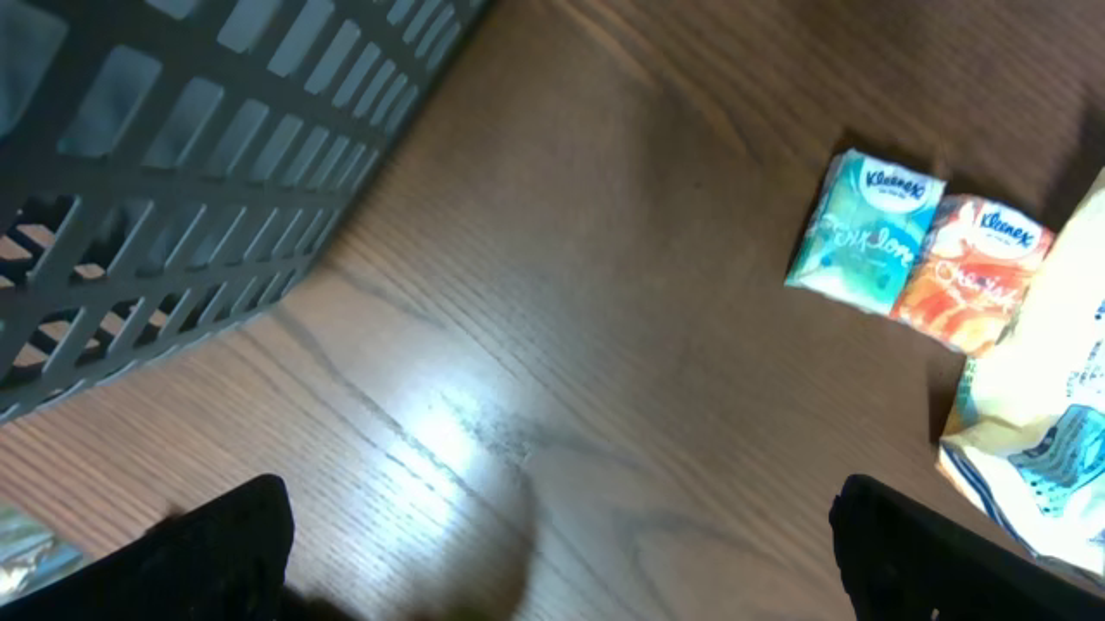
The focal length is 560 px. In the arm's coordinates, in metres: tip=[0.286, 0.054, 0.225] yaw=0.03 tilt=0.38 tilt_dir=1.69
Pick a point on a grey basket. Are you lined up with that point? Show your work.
Grey basket: at (204, 114)
Spot straight below the gripper: (568, 339)
Offset right in the picture ≈ -0.099 m
Offset up in the picture ≈ 0.082 m
Picture right, in the arm's axes = (cos(yaw), sin(yaw)) = (cos(0.03), sin(0.03)) = (1.000, 0.030)
Picture up, in the arm's axes = (-sin(yaw), cos(yaw)) = (-0.030, 1.000)
Move = offset right · picture right + offset up · picture up = -0.099 · (1.000, 0.030) + 0.082 · (-0.030, 1.000) = (-0.101, 0.079) m
New position = tip + move = (0.286, 0.054) + (-0.101, 0.079) = (0.185, 0.133) m
Distance to move = √((-0.101)² + 0.079²) = 0.128 m
Lined up (within 0.02 m)? 0.128 ≥ 0.02, so no
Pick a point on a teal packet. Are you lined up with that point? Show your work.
Teal packet: at (881, 199)
Spot straight below the gripper: (568, 339)
Offset right in the picture ≈ 0.157 m
Offset up in the picture ≈ 0.077 m
Picture right, in the arm's axes = (cos(yaw), sin(yaw)) = (cos(0.03), sin(0.03)) = (1.000, 0.030)
Picture up, in the arm's axes = (-sin(yaw), cos(yaw)) = (-0.030, 1.000)
Move = offset right · picture right + offset up · picture up = 0.157 · (1.000, 0.030) + 0.077 · (-0.030, 1.000) = (0.155, 0.082) m
New position = tip + move = (0.286, 0.054) + (0.155, 0.082) = (0.441, 0.136) m
Distance to move = √(0.155² + 0.082²) = 0.175 m
Lined up (within 0.02 m)? 0.175 ≥ 0.02, so no
